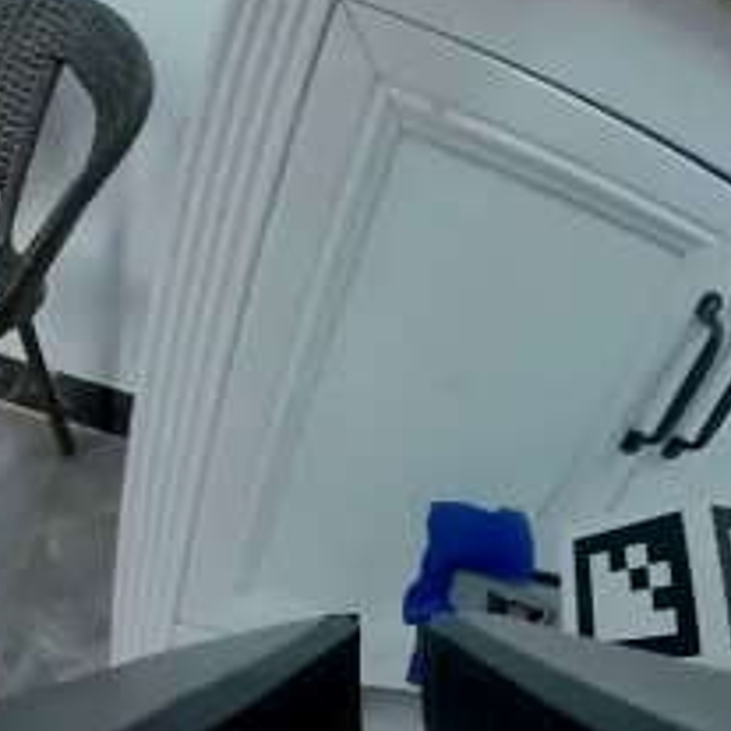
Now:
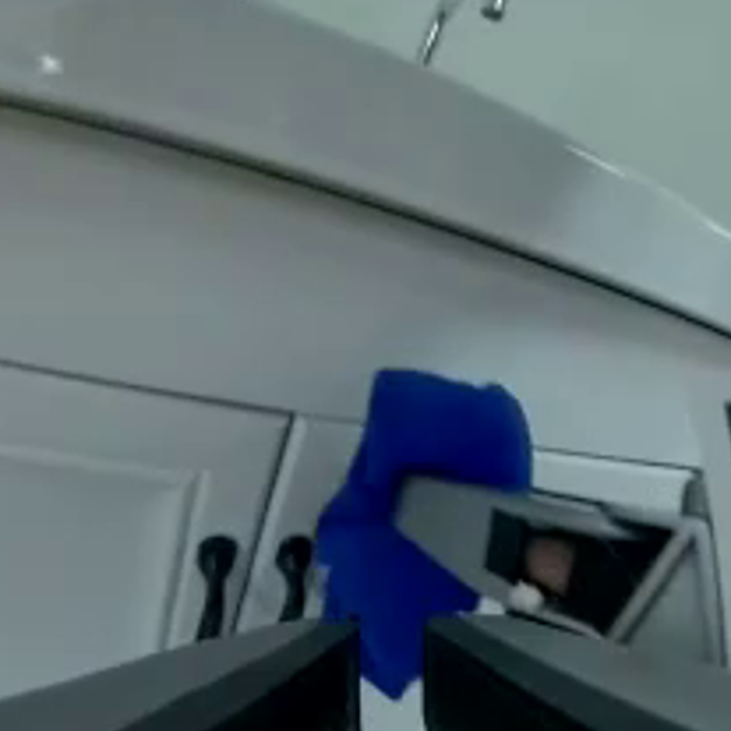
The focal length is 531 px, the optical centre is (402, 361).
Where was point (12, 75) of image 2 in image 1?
out of view
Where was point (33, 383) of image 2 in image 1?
[653, 147]
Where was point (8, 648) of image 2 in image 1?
[527, 376]
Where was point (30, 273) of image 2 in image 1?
[674, 73]
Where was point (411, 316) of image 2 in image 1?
out of view
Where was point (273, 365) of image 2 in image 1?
out of view
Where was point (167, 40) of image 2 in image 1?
out of view
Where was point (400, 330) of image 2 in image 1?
out of view
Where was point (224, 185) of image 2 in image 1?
out of view
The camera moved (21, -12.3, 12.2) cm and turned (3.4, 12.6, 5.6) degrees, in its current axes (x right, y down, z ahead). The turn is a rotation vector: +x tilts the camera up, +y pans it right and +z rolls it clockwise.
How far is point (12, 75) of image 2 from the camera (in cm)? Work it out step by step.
Same point in image 1: out of view, so can't triangulate
Depth ≈ 12.2 cm
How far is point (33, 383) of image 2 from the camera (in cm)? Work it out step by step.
Same point in image 1: (653, 147)
Lens distortion: too large to triangulate
Depth ≈ 18.4 cm
